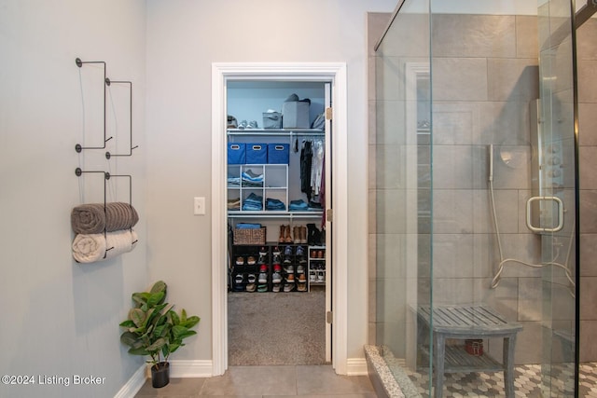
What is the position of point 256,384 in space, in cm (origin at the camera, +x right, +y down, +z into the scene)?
(-26, 115, 179)

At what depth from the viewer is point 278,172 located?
382 cm

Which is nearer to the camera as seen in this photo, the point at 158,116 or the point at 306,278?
the point at 158,116

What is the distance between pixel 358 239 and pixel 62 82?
5.63ft

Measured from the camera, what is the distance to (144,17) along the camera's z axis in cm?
185

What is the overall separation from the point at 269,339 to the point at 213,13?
2.42 m

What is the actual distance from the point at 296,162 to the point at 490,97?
2496mm

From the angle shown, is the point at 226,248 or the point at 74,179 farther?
the point at 226,248

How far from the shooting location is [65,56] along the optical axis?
3.97ft

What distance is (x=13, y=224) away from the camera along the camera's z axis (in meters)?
0.97

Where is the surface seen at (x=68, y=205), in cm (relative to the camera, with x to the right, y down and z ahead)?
(-97, 3, 122)

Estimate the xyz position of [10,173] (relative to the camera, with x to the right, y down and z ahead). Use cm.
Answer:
(-95, -8, 96)

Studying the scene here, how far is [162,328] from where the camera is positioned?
5.45 feet

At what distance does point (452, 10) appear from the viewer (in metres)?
1.43

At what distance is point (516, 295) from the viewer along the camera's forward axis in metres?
1.53

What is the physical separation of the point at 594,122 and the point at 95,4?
287cm

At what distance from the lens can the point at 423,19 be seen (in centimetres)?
134

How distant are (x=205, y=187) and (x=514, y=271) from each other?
1871 millimetres

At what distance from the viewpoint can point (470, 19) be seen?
152cm

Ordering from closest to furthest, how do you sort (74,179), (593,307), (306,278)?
1. (74,179)
2. (593,307)
3. (306,278)

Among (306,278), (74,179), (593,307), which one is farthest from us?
(306,278)

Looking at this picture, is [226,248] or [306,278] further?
[306,278]

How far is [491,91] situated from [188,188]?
189cm
